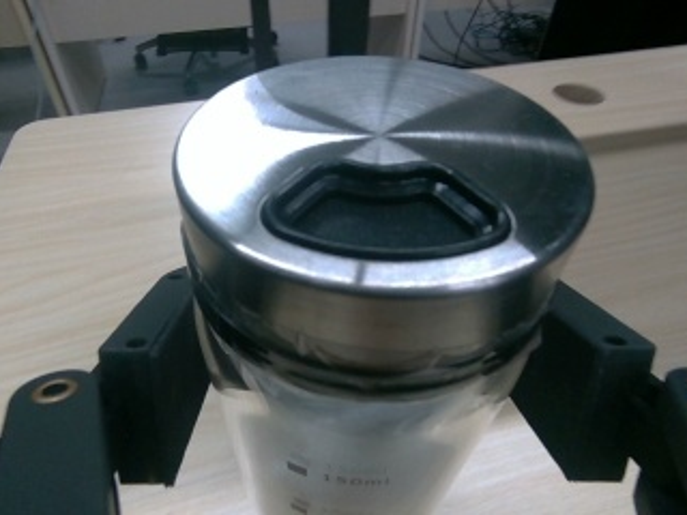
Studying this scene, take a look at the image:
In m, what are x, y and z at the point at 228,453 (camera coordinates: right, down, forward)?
(-0.050, 0.085, 0.198)

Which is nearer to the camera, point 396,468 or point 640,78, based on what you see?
point 396,468

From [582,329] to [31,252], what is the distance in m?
0.313

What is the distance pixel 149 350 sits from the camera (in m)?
0.067

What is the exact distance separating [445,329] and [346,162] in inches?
1.05

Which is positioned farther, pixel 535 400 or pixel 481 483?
pixel 481 483

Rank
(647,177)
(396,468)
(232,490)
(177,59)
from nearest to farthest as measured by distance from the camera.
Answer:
(396,468) → (232,490) → (647,177) → (177,59)

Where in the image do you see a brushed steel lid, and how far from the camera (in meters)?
(383, 183), 0.066 meters

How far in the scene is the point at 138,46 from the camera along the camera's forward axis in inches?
76.31

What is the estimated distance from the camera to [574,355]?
0.077 meters

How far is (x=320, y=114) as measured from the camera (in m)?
0.074

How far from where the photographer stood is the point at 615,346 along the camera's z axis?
0.072 metres

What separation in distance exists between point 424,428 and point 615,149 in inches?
16.14

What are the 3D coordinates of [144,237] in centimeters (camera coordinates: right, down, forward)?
(-12.9, -1.3, 29.5)

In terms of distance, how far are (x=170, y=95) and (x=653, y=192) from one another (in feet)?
5.872

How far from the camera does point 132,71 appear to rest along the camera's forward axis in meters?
1.925

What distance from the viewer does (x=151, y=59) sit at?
6.628ft

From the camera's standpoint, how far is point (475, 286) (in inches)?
2.08
